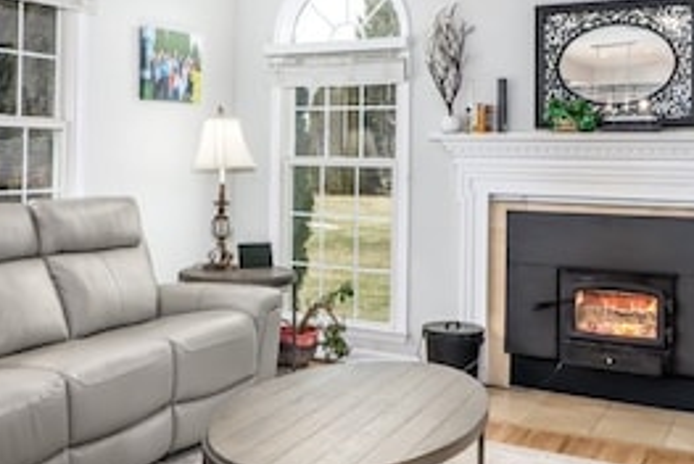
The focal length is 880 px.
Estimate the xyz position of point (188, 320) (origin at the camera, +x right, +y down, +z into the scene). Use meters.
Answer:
(-0.70, 0.38, 3.85)

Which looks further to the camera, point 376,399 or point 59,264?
point 59,264

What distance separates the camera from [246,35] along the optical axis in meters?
5.59

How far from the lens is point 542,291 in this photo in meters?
4.87

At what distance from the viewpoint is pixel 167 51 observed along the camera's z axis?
500 cm

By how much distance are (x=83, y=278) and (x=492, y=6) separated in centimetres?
269

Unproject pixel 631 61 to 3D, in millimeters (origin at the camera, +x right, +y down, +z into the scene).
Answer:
(1470, -891, 4583)

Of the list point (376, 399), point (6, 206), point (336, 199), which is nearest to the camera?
point (376, 399)

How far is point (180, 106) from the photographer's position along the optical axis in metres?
5.20

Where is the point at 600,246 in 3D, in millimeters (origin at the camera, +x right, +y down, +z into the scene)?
(1325, 64, 4732)

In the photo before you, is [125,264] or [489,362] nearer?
[125,264]

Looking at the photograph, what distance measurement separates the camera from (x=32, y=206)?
3.81 m

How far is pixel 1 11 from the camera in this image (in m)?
4.04

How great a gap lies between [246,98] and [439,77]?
1331 mm

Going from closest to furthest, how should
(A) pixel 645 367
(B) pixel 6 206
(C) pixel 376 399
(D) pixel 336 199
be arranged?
(C) pixel 376 399 < (B) pixel 6 206 < (A) pixel 645 367 < (D) pixel 336 199

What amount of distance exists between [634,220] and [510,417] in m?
1.21

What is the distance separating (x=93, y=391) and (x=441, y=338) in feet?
6.88

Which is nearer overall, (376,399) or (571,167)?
(376,399)

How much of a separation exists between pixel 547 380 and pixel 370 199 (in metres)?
1.45

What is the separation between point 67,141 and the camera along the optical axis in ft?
14.6

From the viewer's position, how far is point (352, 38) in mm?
5295

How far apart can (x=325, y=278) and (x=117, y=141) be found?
1596mm

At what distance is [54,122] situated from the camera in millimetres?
4378
